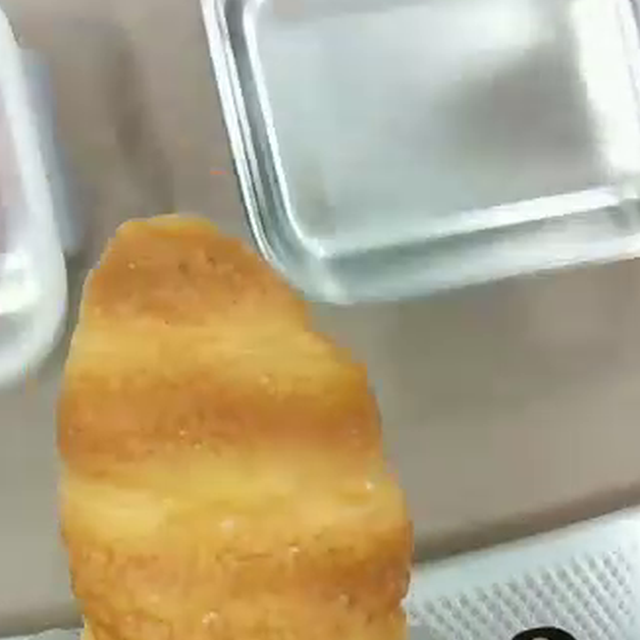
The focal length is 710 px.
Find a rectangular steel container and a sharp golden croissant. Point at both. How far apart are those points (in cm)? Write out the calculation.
Rectangular steel container: pixel (476, 77), depth ≈ 25.0 cm
Sharp golden croissant: pixel (230, 542), depth ≈ 8.4 cm
Difference in the image plane ≈ 16.5 cm
Depth difference = 25.0 − 8.4 = 16.6 cm
Straight-line distance = √(difference in the image plane² + depth difference²) = √(16.5² + 16.6²) = 23.4 cm
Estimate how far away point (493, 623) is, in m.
0.31
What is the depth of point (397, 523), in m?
0.10
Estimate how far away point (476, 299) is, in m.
0.28
